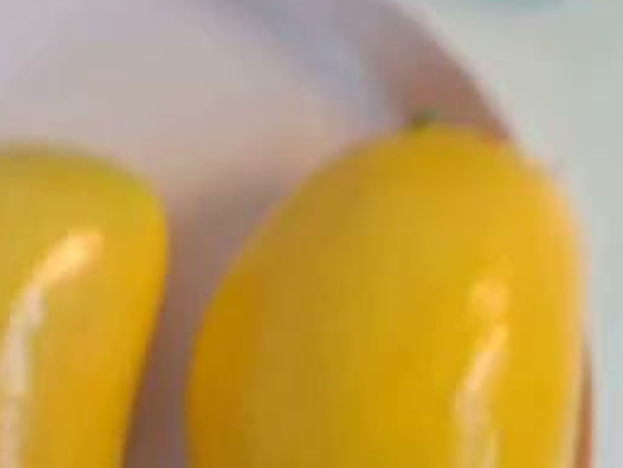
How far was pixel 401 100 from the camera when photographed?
272mm

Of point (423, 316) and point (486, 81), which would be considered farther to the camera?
point (486, 81)

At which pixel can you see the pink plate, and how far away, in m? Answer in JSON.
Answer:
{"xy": [35, 8], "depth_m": 0.272}

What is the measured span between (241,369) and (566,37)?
98mm

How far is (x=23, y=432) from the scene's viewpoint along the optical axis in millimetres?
230

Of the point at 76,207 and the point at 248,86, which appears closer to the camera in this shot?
the point at 76,207

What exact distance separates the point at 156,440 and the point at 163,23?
79 mm

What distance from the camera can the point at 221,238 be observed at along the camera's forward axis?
0.275 m

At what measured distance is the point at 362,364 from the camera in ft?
0.675

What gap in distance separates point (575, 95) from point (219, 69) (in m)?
0.065

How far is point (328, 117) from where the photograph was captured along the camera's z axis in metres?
0.273

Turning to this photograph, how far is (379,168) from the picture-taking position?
22.6 centimetres

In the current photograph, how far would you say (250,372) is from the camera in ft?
0.706

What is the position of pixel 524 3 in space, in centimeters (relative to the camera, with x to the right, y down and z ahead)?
(3.9, -4.2, 27.5)

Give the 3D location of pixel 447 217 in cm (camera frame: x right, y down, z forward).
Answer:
(2.0, -0.2, 21.6)

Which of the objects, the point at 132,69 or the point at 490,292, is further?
the point at 132,69

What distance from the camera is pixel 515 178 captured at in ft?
0.738

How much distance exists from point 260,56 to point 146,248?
2.00 inches
